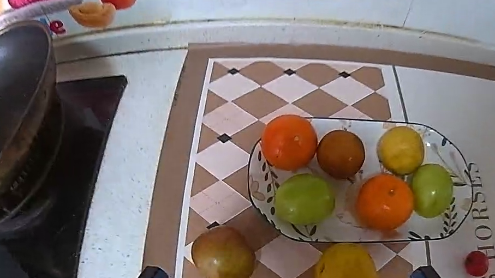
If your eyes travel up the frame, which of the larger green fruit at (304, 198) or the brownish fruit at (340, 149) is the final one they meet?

The brownish fruit

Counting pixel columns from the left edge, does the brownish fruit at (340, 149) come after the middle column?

Yes

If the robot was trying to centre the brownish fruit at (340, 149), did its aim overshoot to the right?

No

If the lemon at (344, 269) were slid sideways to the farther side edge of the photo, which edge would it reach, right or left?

Left

